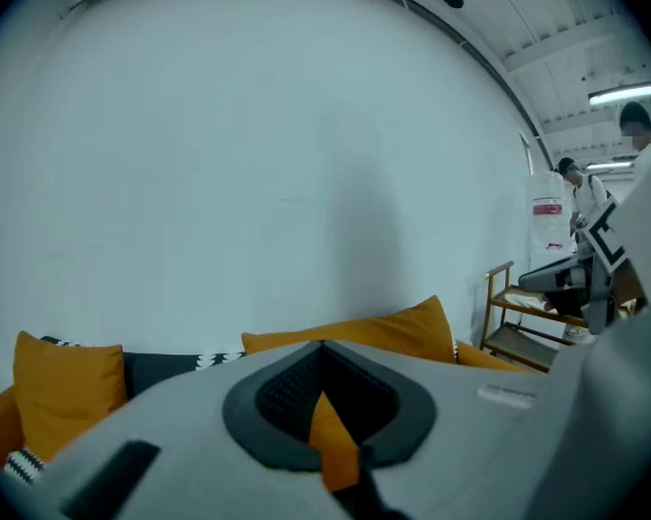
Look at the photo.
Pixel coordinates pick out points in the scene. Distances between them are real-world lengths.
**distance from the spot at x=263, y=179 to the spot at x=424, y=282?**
58.9 centimeters

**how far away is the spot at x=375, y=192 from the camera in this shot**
46.5 centimeters

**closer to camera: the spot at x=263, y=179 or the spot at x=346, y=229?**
the spot at x=263, y=179

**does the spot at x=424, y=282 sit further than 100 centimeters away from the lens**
no

